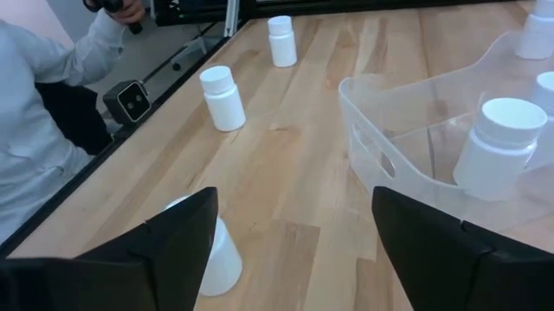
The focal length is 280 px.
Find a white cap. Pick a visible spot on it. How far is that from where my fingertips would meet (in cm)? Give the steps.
Where the fingertips would meet: at (303, 203), depth ~ 10.9 cm
White cap: at (280, 24), depth ~ 42.6 cm
Forward = object depth - fingertip depth = 42.6 - 10.9 = 31.7 cm
Right of the fingertips ~ -0.4 cm
Down from the fingertips ~ -21.6 cm
Straight-line distance = sqrt(forward**2 + right**2 + down**2) = sqrt(31.7**2 + (-0.4)**2 + (-21.6)**2) = 38.4 cm
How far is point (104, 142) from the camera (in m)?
0.927
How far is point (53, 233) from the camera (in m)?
0.275
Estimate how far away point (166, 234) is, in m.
0.068
